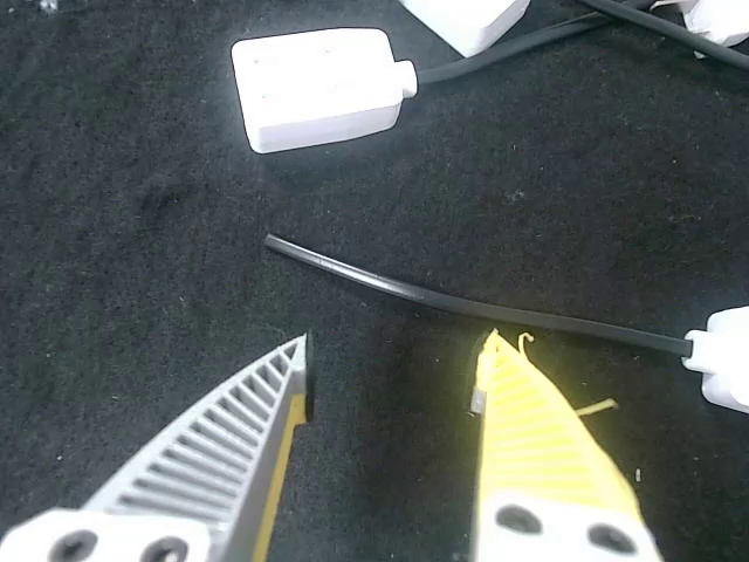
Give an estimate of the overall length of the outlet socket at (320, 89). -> approx. 5.5 cm
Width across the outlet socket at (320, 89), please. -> approx. 3.2 cm
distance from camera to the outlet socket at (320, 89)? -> approx. 15.6 cm
